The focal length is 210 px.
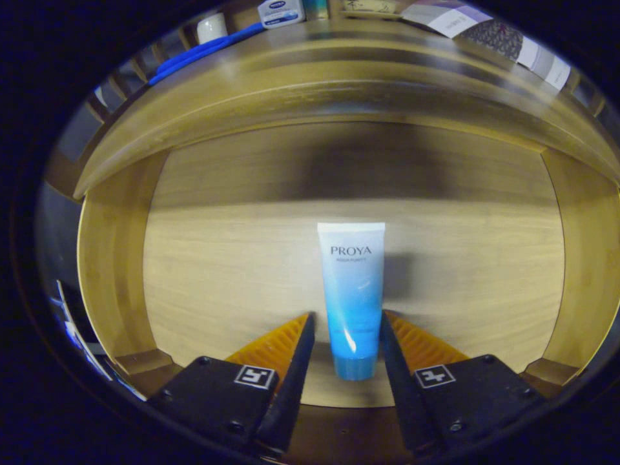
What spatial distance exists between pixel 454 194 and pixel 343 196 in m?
0.092

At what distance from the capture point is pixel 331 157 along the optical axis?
0.526ft

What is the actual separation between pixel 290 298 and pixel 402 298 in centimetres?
8.8

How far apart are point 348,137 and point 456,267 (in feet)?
0.500

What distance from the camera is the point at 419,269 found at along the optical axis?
0.138 m

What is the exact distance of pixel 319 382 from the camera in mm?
147

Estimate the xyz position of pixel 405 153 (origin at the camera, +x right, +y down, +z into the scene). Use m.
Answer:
(0.076, -0.076, 0.147)

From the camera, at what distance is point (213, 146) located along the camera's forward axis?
0.627ft

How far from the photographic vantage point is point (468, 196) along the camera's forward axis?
0.132m

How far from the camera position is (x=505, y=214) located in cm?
12.1

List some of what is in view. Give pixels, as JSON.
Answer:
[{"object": "tabletop", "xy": [343, 39]}, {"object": "blue-and-white tube", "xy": [351, 297]}]

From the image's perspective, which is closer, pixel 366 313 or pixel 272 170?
pixel 366 313

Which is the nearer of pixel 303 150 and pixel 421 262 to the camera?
pixel 421 262

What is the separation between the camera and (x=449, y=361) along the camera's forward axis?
64 mm

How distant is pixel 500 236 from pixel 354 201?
0.440 feet

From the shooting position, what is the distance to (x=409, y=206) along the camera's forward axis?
0.144 m

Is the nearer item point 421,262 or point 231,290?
point 421,262

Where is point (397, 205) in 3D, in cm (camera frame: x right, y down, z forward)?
(6.5, -2.4, 14.6)
